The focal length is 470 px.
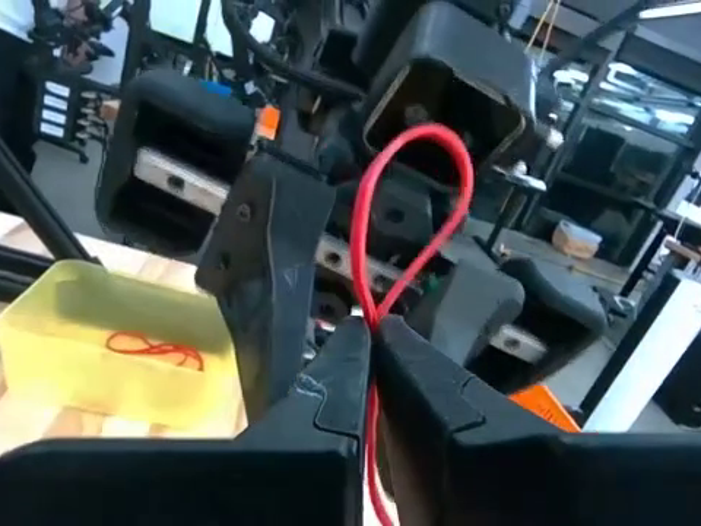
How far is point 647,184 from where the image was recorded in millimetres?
4739

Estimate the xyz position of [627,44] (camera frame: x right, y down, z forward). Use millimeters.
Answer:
(2589, -2046, 4496)

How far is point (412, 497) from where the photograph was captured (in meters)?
0.077

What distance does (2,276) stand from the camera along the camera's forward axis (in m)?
0.465

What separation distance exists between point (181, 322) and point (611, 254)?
17.413 feet

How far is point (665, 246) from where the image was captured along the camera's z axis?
11.179 ft

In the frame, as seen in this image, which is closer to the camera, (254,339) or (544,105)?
(254,339)

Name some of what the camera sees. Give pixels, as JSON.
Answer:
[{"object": "red rubber band", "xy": [416, 205]}]

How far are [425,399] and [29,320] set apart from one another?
406mm

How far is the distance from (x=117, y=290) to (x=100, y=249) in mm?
176

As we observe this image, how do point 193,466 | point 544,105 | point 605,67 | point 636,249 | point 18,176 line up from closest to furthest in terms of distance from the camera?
1. point 193,466
2. point 544,105
3. point 18,176
4. point 605,67
5. point 636,249

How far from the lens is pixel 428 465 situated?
0.069 meters

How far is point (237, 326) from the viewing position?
0.484 ft

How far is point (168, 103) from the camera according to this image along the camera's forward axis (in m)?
0.144

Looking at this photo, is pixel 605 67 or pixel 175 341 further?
pixel 605 67

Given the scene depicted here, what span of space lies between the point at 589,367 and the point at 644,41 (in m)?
3.340

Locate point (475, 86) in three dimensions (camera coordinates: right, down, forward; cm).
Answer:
(3.7, -5.3, 14.4)

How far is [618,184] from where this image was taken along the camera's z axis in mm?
4788
